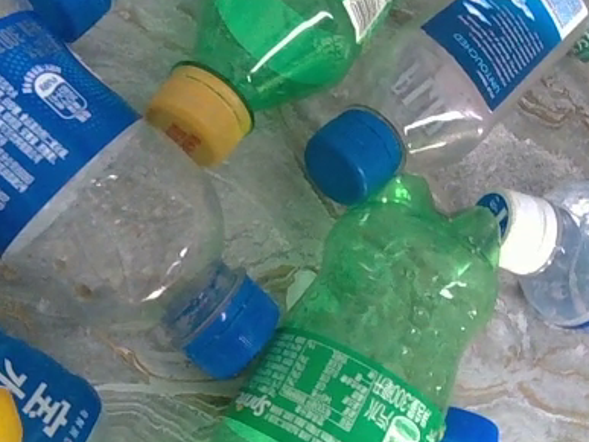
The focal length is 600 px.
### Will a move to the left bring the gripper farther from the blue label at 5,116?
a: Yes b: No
b: No

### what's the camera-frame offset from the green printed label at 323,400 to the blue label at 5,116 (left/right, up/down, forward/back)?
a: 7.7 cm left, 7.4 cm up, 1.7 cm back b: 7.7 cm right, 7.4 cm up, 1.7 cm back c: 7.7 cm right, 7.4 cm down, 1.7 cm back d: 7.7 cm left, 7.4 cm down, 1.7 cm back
a: 7.7 cm left, 7.4 cm up, 1.7 cm back

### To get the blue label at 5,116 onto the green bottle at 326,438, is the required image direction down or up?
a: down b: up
a: down

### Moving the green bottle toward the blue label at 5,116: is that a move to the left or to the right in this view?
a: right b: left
b: left

